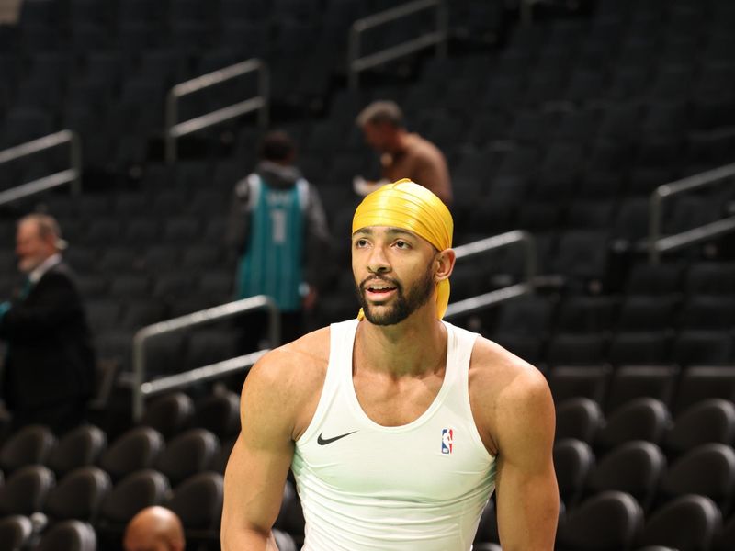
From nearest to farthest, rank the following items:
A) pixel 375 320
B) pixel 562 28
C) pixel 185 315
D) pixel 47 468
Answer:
pixel 375 320
pixel 47 468
pixel 185 315
pixel 562 28

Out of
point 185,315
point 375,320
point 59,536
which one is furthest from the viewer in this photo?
point 185,315

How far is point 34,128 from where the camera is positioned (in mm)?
24248

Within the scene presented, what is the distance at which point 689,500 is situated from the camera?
32.2ft

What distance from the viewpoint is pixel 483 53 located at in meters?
24.7

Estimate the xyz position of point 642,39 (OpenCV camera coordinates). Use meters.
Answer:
(2.20, -1.89, 21.94)

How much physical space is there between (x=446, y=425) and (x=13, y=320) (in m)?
8.33

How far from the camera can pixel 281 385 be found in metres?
4.89

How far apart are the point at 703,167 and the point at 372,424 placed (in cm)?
1379

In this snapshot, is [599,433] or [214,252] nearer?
[599,433]

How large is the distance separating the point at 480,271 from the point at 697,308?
7.36ft

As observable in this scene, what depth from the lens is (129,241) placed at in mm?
20821

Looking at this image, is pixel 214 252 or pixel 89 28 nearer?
pixel 214 252

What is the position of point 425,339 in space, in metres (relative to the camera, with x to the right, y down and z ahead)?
(0.11, 0.12, 4.96)

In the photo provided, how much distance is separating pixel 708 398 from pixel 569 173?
682 cm

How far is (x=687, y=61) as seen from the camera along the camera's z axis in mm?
21145

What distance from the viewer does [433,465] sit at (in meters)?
4.75

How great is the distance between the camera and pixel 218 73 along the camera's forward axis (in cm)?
2450

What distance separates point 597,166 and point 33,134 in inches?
264

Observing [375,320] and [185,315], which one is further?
[185,315]

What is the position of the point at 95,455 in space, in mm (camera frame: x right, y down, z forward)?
(-1350, 890, 13624)

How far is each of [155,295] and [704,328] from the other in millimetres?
5208

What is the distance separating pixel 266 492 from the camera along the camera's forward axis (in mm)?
4996
